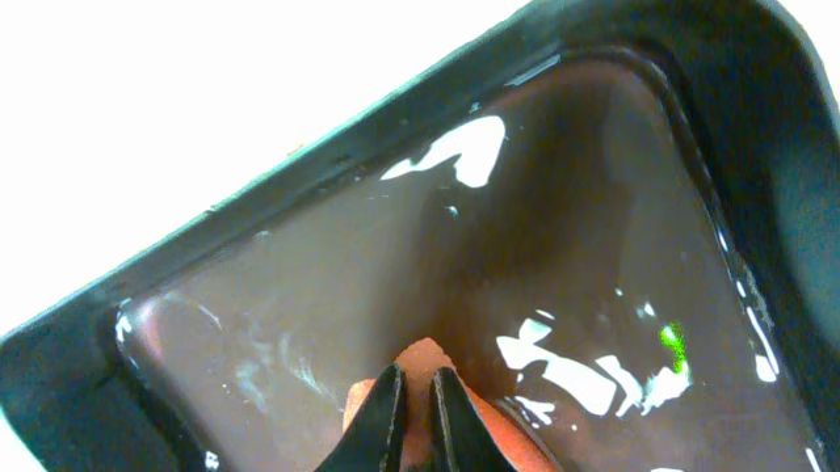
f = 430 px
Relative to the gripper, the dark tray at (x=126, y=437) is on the left.
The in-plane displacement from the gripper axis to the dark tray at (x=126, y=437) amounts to 0.09 meters to the left and 0.04 meters down.
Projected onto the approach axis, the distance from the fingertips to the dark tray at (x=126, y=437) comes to 0.02 meters.
